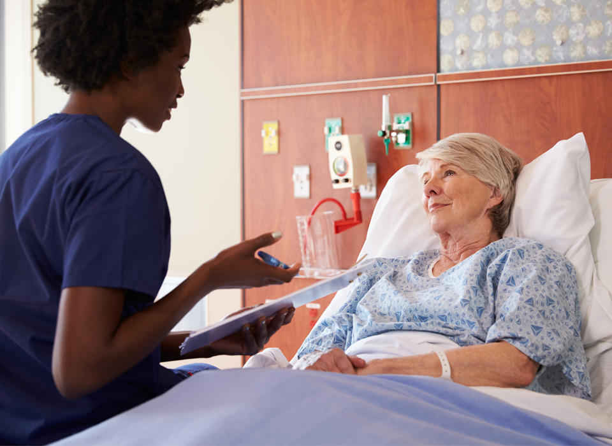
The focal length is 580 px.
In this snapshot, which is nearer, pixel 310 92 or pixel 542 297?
pixel 542 297

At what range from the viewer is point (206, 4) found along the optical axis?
112cm

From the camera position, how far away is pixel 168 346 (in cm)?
133

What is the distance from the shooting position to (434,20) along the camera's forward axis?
264 centimetres

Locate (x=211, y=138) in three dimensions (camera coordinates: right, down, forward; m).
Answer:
(-0.58, -0.52, 3.55)

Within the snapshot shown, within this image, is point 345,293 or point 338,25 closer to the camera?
point 345,293

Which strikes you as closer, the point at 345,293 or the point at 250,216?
the point at 345,293

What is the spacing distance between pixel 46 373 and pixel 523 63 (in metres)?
2.26

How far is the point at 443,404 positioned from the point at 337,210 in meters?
1.81

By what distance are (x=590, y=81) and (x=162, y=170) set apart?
8.16 feet

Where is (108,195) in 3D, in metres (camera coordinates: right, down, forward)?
(-0.31, -0.04, 0.89)

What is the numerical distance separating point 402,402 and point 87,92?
2.63 feet

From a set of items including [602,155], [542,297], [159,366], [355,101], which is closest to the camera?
[159,366]

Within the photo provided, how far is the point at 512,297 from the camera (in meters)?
1.53

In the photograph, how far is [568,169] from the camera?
184cm

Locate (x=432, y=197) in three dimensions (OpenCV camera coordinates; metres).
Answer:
(0.42, -0.09, 1.91)

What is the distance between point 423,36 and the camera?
2666 mm

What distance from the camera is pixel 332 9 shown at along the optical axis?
9.34 feet

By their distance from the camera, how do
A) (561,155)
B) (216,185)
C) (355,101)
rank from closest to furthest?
1. (561,155)
2. (355,101)
3. (216,185)

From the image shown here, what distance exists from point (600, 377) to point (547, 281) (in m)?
0.33

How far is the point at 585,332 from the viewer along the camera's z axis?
166 cm

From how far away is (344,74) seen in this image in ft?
9.36

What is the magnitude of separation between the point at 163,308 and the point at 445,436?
1.72ft
